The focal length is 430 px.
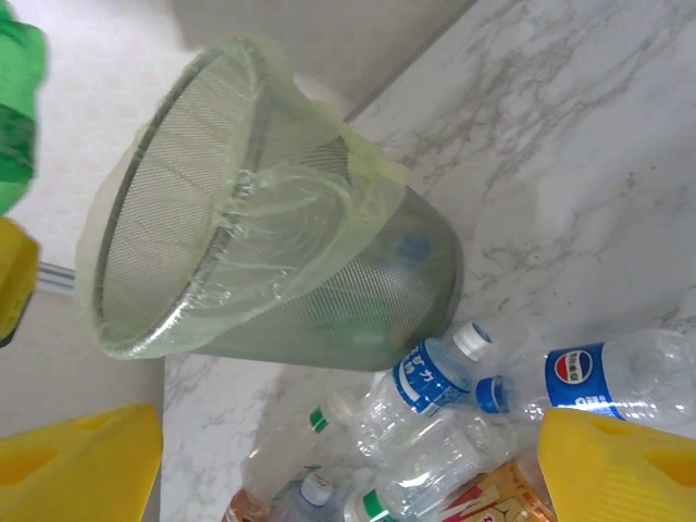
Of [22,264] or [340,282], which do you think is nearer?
[22,264]

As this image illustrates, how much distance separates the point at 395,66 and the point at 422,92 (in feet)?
0.305

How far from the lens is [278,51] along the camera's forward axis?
290 mm

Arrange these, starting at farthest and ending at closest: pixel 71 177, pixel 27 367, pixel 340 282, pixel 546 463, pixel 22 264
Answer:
pixel 27 367
pixel 71 177
pixel 340 282
pixel 22 264
pixel 546 463

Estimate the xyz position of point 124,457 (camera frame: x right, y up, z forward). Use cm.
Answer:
(-4.2, -3.6, 8.0)

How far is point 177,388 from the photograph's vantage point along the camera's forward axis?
2.666ft

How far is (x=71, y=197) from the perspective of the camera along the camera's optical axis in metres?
0.727

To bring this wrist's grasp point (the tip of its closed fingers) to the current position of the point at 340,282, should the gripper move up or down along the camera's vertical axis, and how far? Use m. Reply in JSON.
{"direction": "up", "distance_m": 0.022}

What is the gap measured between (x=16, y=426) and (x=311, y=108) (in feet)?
2.483

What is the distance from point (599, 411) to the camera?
0.288 m

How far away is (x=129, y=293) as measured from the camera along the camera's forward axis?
40.5 centimetres

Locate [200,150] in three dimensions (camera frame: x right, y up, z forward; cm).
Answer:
(-15.4, 12.0, 44.8)

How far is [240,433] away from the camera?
25.02 inches

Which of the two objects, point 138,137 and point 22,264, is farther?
point 138,137

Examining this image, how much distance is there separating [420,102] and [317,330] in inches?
15.03

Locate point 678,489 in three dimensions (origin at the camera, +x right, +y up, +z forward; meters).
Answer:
(0.047, -0.032, 0.060)

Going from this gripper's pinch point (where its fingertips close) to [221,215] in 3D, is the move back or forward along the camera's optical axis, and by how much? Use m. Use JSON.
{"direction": "forward", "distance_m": 0.148}

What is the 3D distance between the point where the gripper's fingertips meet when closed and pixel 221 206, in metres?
0.178

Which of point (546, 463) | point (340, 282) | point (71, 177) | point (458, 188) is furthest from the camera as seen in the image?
point (71, 177)

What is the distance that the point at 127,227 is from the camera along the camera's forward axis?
0.433 m

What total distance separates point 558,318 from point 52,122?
2.307 feet

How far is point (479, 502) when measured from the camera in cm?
32.1

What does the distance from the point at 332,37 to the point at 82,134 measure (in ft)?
1.310

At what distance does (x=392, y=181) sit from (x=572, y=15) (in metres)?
0.318

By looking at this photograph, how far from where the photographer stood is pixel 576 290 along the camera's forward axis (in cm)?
37.0

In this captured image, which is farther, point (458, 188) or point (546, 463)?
point (458, 188)

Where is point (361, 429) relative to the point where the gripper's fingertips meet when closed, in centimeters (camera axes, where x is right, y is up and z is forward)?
(1.3, -12.6, 32.6)
